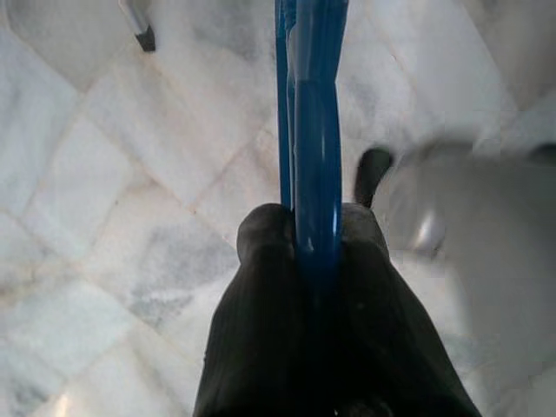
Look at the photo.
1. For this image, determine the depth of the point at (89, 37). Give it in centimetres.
Roughly 58.9 centimeters
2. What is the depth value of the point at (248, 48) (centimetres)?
Roughly 56.8 centimeters
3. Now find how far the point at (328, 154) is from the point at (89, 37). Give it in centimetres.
Roughly 68.5 centimeters
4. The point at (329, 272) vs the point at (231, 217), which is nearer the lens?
The point at (329, 272)
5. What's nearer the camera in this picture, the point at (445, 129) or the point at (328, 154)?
The point at (328, 154)
